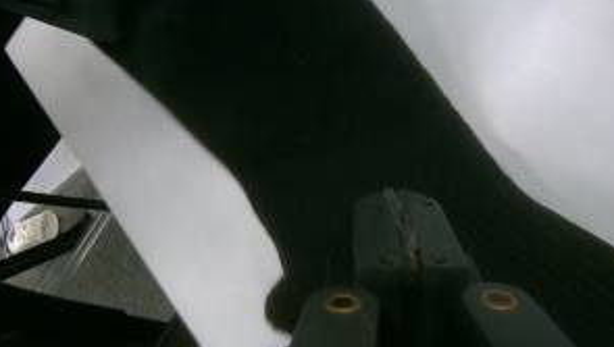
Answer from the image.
The distance from the camera to the surface at (508, 169) is 0.142 m.
In this image, the depth of the surface at (117, 200) is roughly 0.246 m.
The depth at the surface at (571, 90) is 0.140 m.
Comparing the surface at (496, 250) with the surface at (134, 221), the object at greater depth is the surface at (134, 221).
